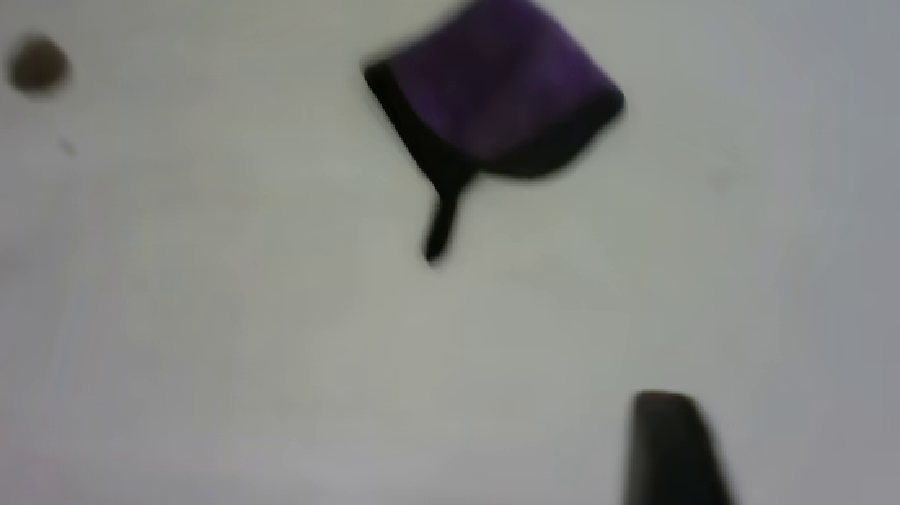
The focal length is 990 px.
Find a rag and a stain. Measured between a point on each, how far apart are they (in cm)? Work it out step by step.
Rag: at (493, 92), depth ≈ 57.4 cm
Stain: at (38, 62), depth ≈ 57.7 cm
Difference in the image plane ≈ 26.3 cm
Depth difference = 57.7 - 57.4 = 0.3 cm
Total distance = √(difference in the image plane² + depth difference²) = √(26.3² + 0.3²) = 26.3 cm
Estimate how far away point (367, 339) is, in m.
0.528
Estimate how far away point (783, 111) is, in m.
0.595
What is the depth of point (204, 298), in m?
0.531
